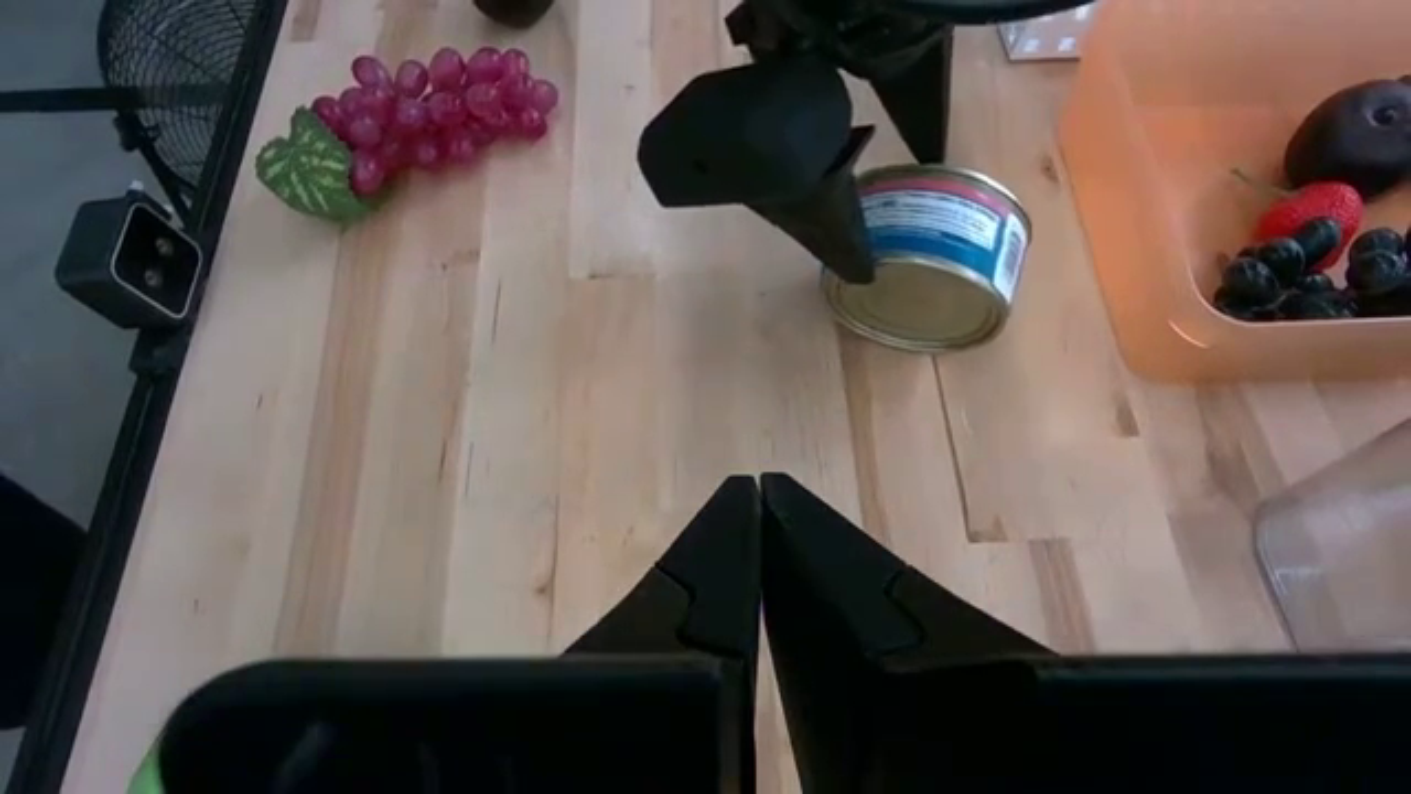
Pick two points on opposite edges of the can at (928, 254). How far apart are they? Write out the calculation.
Actual span ~ 8.5 cm
Edge pixels: (898, 346), (958, 168)
Span in the image = sqrt((958 - 898)**2 + (346 - 168)**2) = 188 px
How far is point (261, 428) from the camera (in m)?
0.333
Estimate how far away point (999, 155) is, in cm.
39.3
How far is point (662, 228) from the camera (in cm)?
37.6
